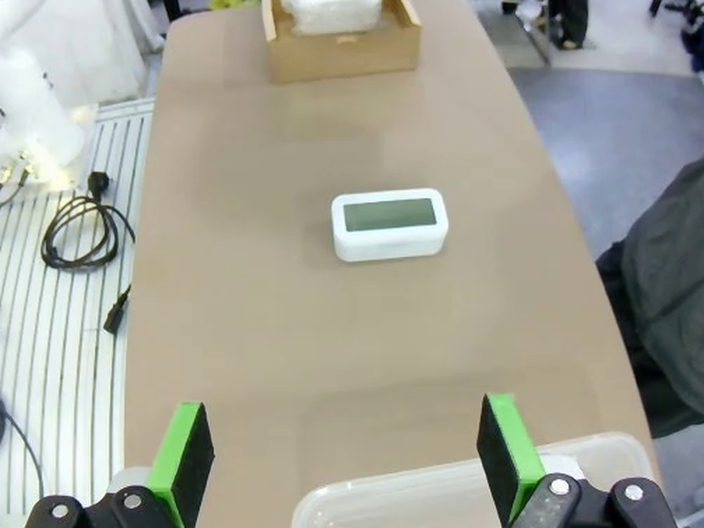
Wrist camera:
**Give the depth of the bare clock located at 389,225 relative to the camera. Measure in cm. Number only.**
60.6

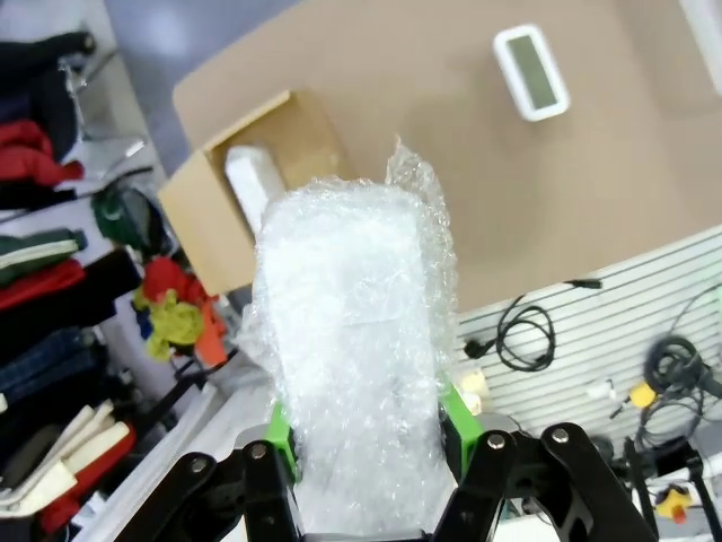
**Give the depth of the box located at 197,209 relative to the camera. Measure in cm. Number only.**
67.5

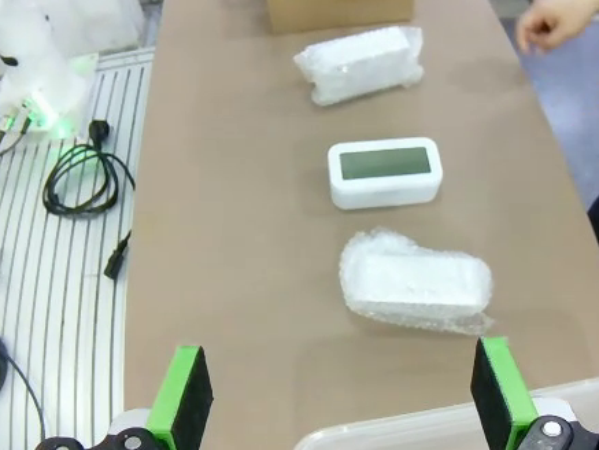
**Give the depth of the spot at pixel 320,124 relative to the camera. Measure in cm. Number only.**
68.8

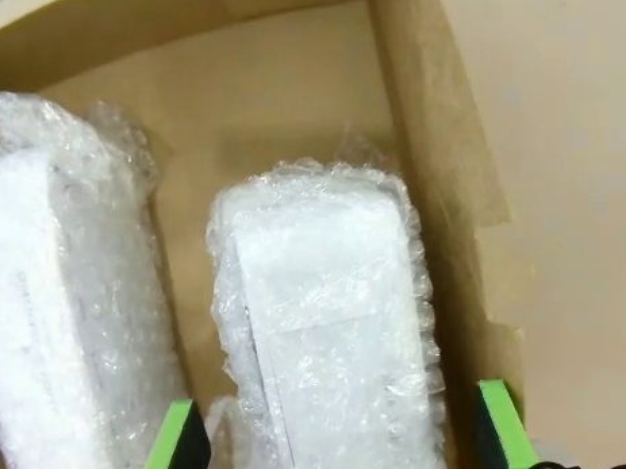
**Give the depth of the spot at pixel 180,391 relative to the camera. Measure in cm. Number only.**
19.5

